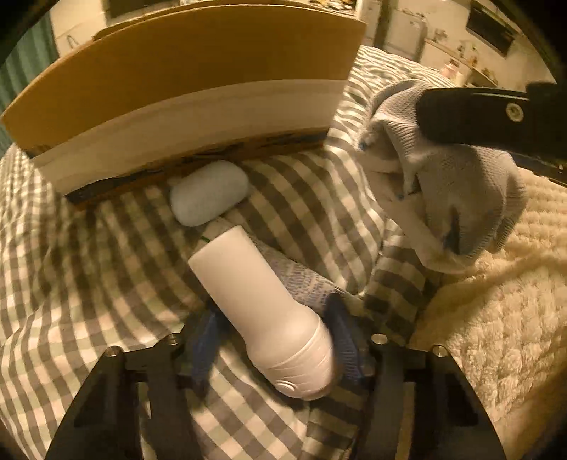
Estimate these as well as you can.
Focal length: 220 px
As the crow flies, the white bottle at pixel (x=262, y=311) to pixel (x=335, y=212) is 86 mm.
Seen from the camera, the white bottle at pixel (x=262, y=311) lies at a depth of 86 mm.
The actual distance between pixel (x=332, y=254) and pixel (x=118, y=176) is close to 150 mm.
